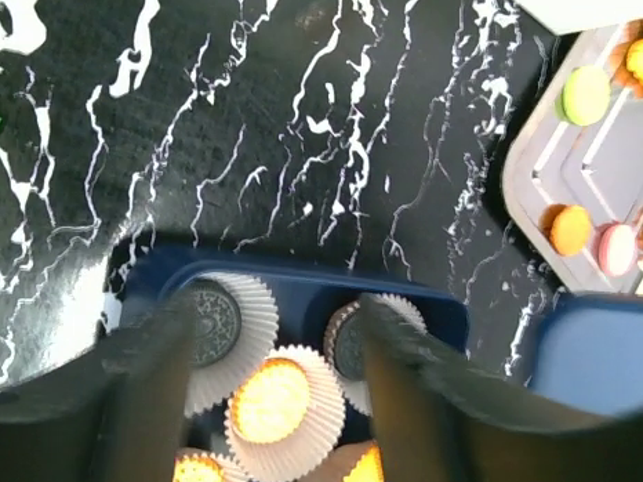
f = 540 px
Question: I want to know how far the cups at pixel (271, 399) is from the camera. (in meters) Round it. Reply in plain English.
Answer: The cups at pixel (271, 399) appears at a camera distance of 0.30 m.

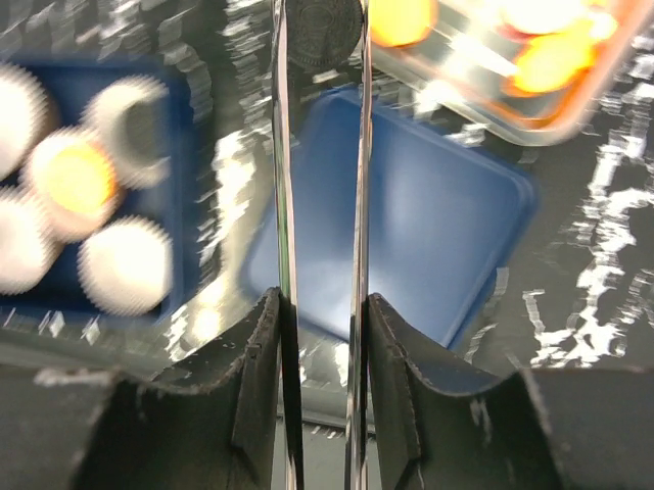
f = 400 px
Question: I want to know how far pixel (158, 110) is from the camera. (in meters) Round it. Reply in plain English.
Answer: Pixel (158, 110) appears at a camera distance of 0.30 m.

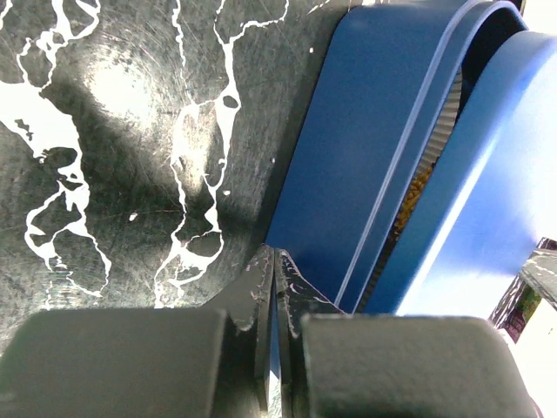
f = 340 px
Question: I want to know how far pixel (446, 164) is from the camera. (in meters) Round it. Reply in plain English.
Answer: Pixel (446, 164) appears at a camera distance of 0.11 m.

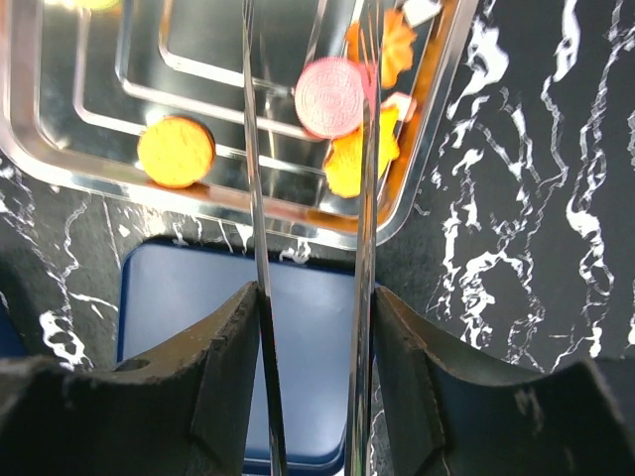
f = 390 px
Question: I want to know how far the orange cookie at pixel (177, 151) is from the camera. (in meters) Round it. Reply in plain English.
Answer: The orange cookie at pixel (177, 151) appears at a camera distance of 0.24 m.

